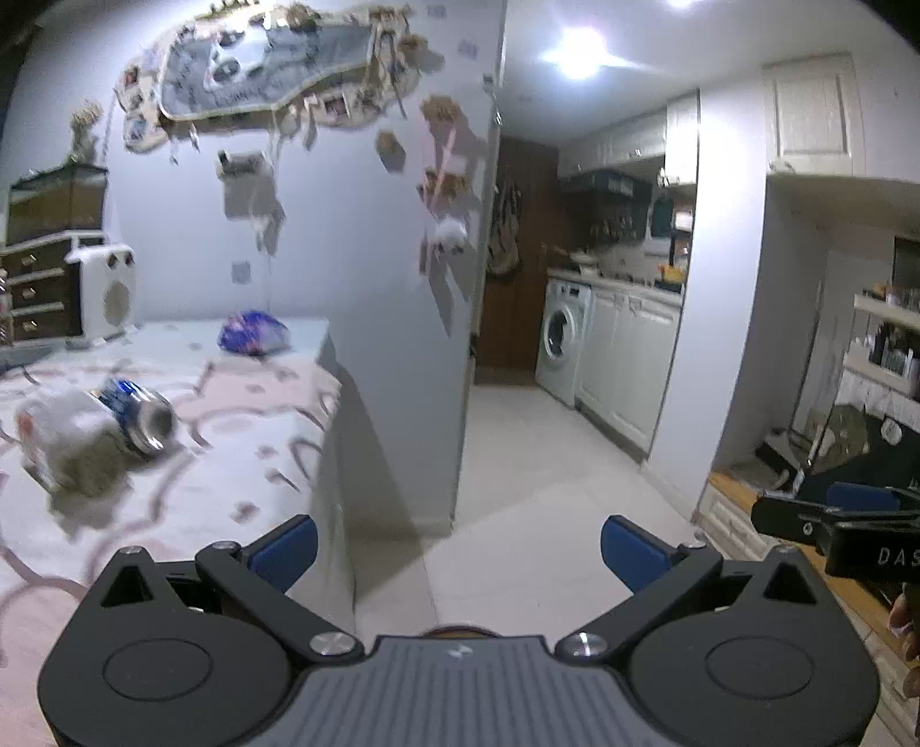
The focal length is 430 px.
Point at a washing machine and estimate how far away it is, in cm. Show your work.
Location: (567, 310)
Opposite edges: (554, 396), (570, 281)
Size in pixels = √((570 - 554)² + (396 - 281)²) = 116 px
Physical size ≈ 84.1 cm
Distance = focal length · physical size / size in pixels = 430 · 84.1 / 116 = 311.8 cm
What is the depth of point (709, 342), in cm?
158.6
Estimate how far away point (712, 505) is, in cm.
155.2
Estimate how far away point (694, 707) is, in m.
0.040
